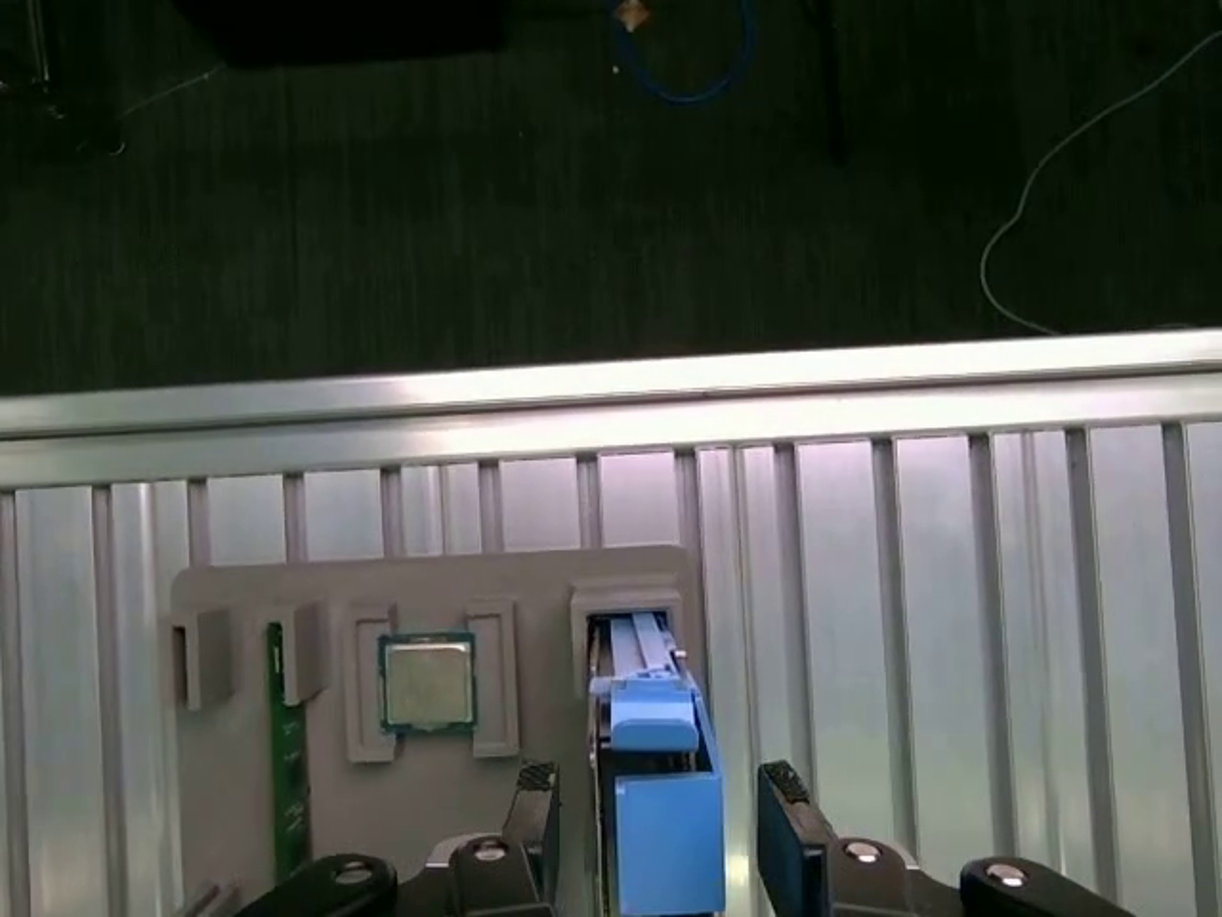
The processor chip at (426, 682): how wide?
3.5 cm
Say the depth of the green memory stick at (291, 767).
27.8 cm
